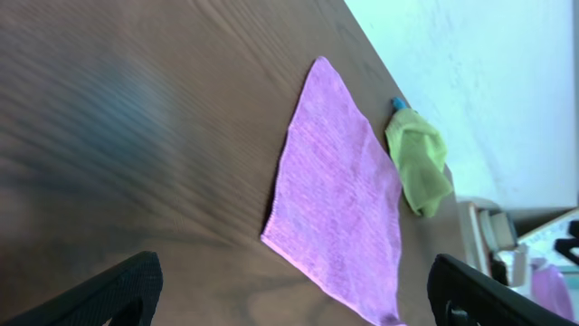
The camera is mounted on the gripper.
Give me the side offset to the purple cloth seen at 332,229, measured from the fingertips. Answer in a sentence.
Measured sideways from the fingers, the position of the purple cloth seen at 332,229 is 0.047 meters right.
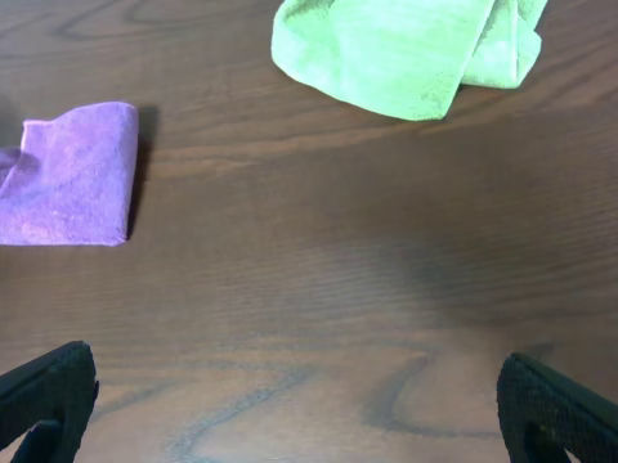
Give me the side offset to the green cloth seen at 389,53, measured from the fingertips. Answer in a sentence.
Measured sideways from the fingers, the position of the green cloth seen at 389,53 is 0.080 meters right.
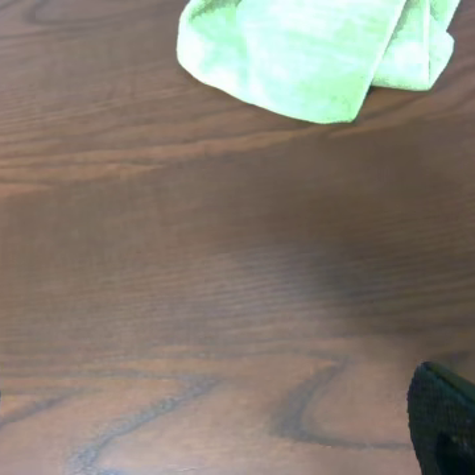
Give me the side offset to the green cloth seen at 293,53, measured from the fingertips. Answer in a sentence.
Measured sideways from the fingers, the position of the green cloth seen at 293,53 is 0.076 meters right.
